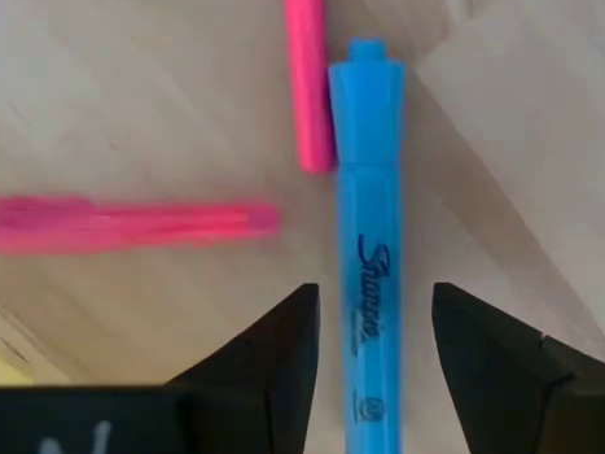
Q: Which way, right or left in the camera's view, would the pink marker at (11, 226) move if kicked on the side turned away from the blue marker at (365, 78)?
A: Right.
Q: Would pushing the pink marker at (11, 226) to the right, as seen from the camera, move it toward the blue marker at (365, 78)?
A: Yes.
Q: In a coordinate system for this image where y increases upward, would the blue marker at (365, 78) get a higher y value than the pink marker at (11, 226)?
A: Yes.
